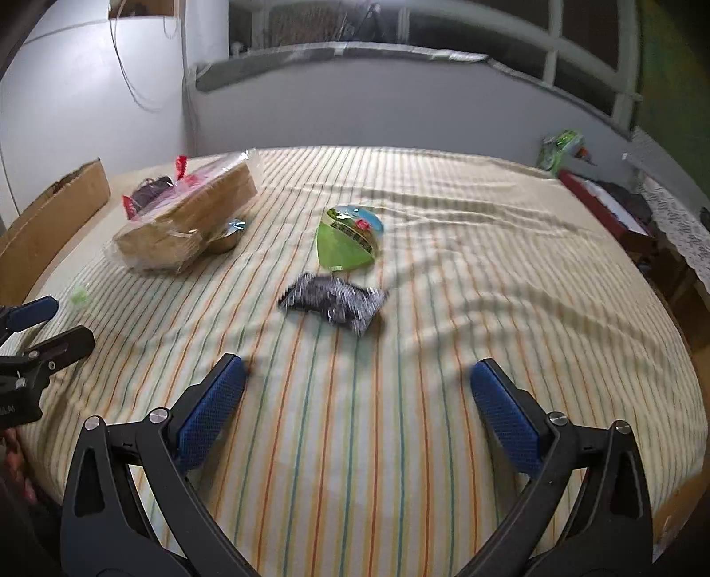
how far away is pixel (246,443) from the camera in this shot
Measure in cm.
8.4
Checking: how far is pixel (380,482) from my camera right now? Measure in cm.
7.6
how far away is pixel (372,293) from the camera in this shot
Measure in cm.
13.0
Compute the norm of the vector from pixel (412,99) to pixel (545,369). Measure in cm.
72.3
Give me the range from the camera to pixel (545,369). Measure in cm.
10.5
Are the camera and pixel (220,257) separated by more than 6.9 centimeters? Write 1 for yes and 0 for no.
1
